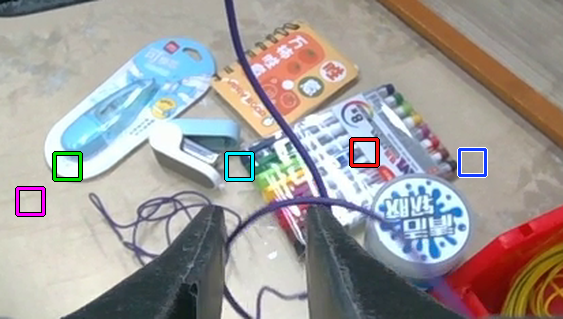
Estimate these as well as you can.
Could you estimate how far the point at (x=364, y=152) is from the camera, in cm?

45.7

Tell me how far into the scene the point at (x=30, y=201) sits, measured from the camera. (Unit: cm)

46.6

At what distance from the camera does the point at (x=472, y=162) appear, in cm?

46.3

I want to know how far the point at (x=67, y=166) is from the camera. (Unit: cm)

47.6

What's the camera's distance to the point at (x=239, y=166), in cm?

47.1

